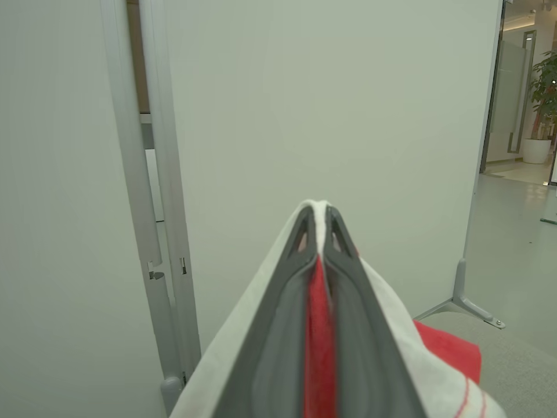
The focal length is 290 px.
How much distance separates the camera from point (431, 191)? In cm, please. About 83.5 cm.
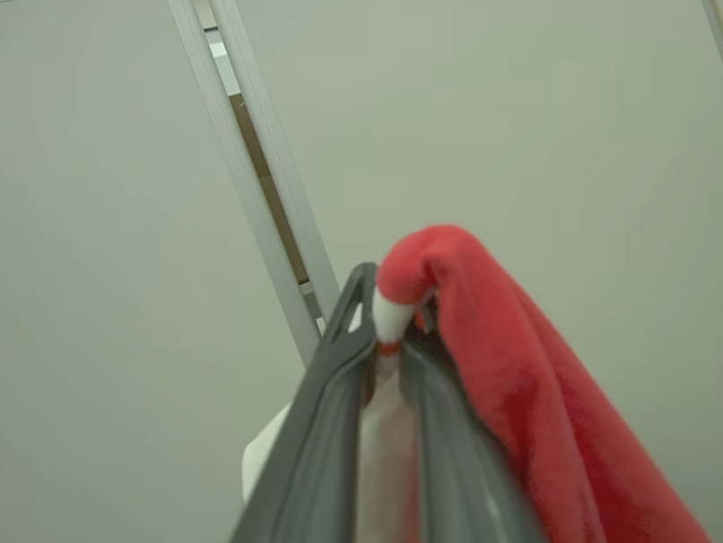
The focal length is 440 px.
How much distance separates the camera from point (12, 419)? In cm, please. About 53.0 cm.
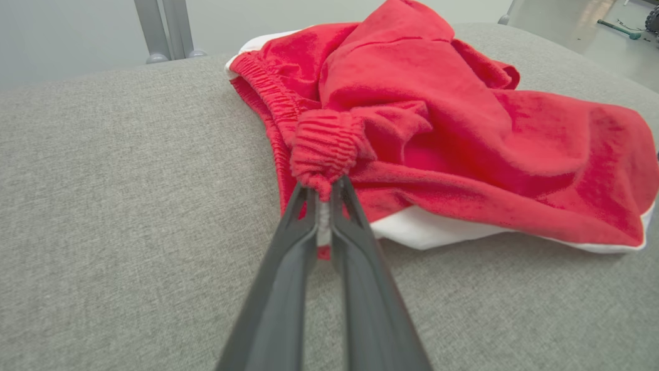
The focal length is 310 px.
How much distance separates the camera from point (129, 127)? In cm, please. About 19.3 cm.
